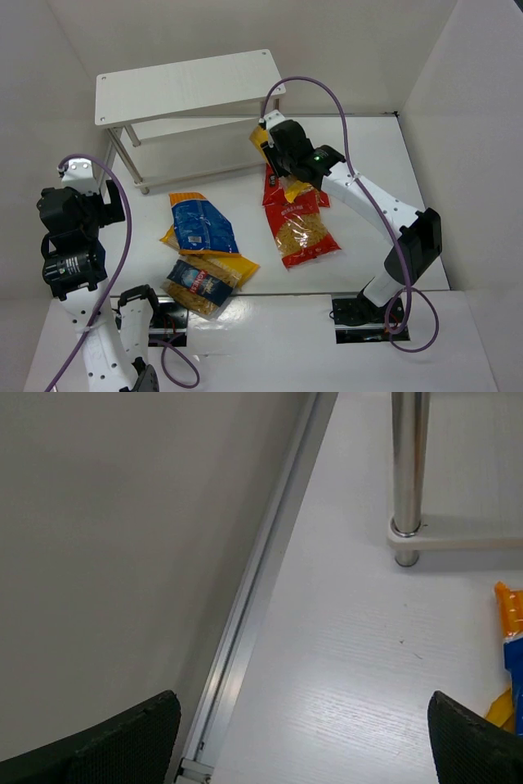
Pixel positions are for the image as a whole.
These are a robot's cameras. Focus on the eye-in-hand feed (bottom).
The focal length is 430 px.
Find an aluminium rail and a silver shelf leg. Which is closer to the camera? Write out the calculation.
Aluminium rail: at (253, 601), depth ≈ 49.8 cm
Silver shelf leg: at (408, 459), depth ≈ 31.8 cm
Compare the depths: 31.8 < 49.8
Answer: silver shelf leg
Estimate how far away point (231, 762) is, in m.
0.446
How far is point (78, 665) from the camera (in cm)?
35.1
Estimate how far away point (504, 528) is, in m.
0.392
